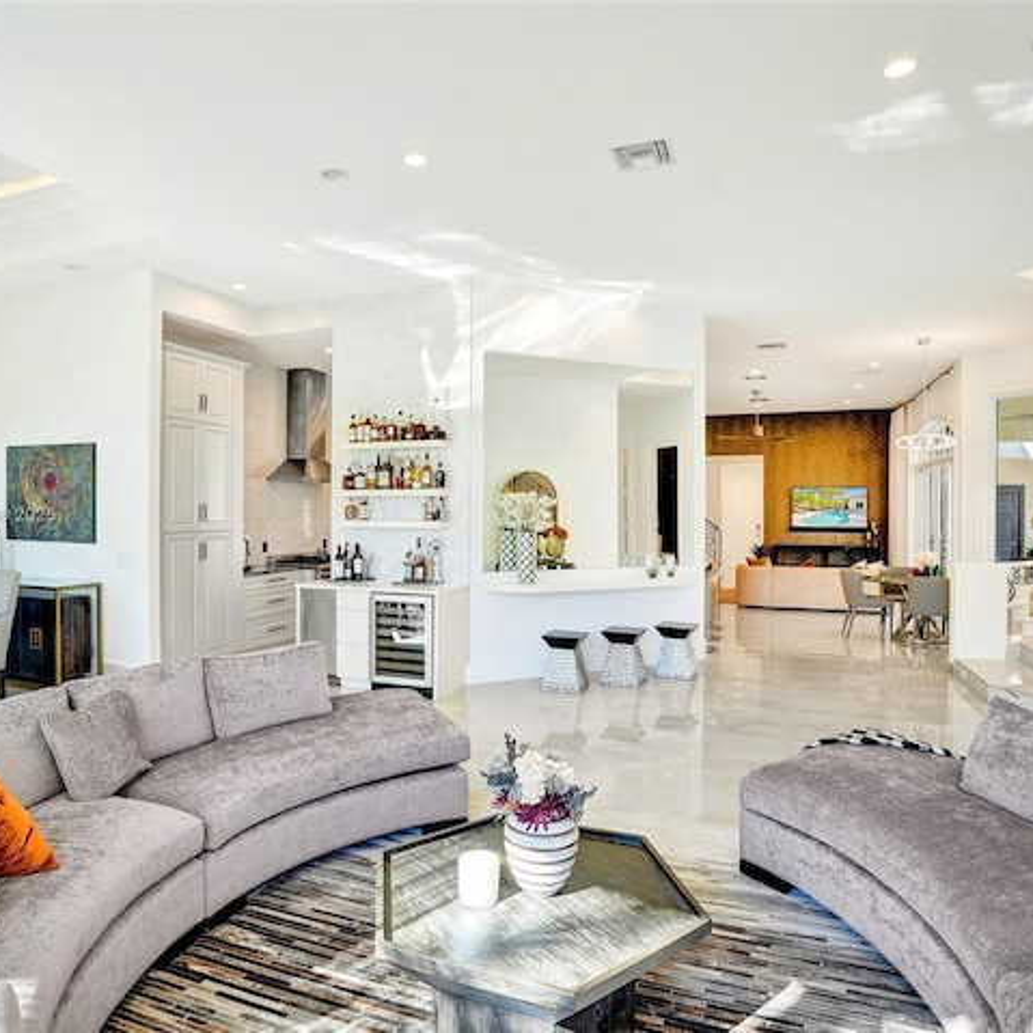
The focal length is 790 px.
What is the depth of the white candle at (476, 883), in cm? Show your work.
Edges: (478, 848), (478, 910)
Physical span ~ 16.3 cm
Span in the image = 910 - 848 = 62 px
Distance from the camera = focal length * physical span / span in the image = 790 * 16.3 / 62 = 207.7 cm
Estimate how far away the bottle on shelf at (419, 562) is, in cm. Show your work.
Edges: (417, 537), (419, 583)
Physical span ~ 37.5 cm
Span in the image = sqrt((419 - 417)**2 + (583 - 537)**2) = 46 px
Distance from the camera = focal length * physical span / span in the image = 790 * 37.5 / 46 = 644.0 cm
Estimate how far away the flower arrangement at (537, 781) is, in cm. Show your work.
Edges: (485, 762), (583, 814)
Physical span ~ 31.0 cm
Span in the image = sqrt((583 - 485)**2 + (814 - 762)**2) = 111 px
Distance from the camera = focal length * physical span / span in the image = 790 * 31.0 / 111 = 220.6 cm
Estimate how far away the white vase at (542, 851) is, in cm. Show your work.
Edges: (542, 824), (543, 897)
Physical span ~ 19.8 cm
Span in the image = sqrt((543 - 542)**2 + (897 - 824)**2) = 73 px
Distance from the camera = focal length * physical span / span in the image = 790 * 19.8 / 73 = 214.3 cm
